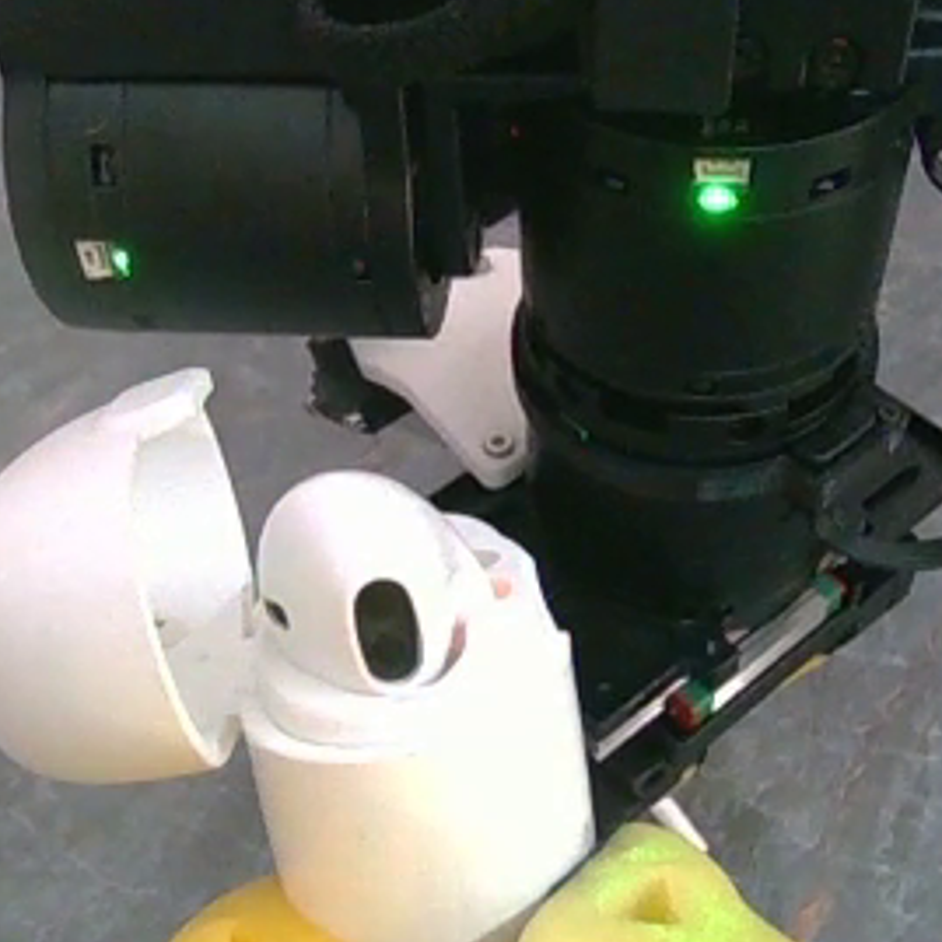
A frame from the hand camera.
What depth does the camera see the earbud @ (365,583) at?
8 cm
